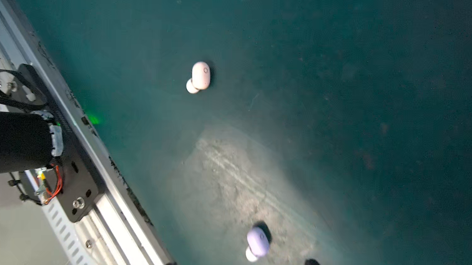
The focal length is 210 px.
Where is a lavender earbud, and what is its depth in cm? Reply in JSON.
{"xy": [258, 241], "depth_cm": 17.2}
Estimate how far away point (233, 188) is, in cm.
19.1
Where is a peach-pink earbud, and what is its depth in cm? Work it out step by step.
Pixel: (201, 76)
Endpoints: (194, 93), (206, 63)
Size in the image = sqrt((206 - 194)^2 + (93 - 63)^2) = 32 px
Actual size ≈ 2.7 cm
Distance = focal length * actual size / size in the image = 210 * 2.7 / 32 = 17.7 cm
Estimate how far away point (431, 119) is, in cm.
13.9
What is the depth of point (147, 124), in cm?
22.0
